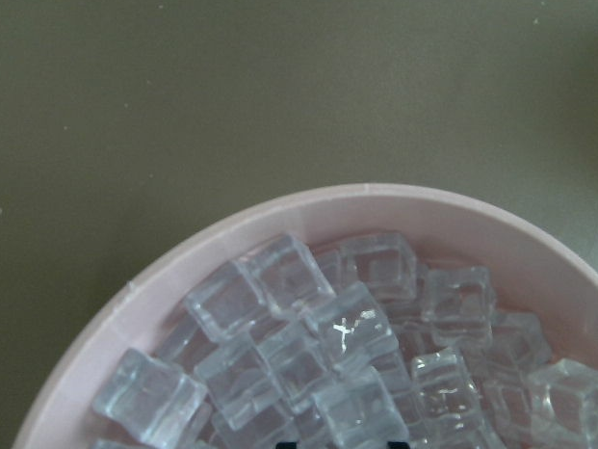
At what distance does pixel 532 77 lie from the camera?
254 millimetres

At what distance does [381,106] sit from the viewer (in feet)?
0.779

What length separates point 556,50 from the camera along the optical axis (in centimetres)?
25.8

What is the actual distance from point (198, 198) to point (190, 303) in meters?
0.076

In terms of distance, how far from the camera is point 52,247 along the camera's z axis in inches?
8.05

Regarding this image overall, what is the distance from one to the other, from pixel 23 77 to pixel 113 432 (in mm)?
166

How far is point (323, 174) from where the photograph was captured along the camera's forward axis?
0.229m

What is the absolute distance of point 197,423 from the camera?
15.4 centimetres

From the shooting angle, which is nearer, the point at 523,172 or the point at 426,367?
the point at 426,367

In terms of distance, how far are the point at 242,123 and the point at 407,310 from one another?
122 mm

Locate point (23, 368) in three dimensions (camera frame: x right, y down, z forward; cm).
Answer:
(-12.2, 6.4, 19.7)

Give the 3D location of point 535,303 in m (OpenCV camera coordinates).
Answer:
(0.086, 0.028, 0.161)

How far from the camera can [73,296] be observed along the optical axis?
0.204m

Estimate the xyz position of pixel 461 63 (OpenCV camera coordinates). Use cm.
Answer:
(9.1, -9.0, 24.8)

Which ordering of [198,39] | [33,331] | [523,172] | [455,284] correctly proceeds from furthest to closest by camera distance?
[523,172], [198,39], [33,331], [455,284]

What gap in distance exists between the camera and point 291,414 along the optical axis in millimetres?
156

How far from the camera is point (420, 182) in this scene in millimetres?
237

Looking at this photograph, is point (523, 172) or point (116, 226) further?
point (523, 172)

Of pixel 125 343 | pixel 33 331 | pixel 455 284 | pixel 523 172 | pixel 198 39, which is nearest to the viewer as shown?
pixel 125 343

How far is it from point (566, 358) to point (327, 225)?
0.101m

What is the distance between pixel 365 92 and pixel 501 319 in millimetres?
133

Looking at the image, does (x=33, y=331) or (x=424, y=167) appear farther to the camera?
(x=424, y=167)
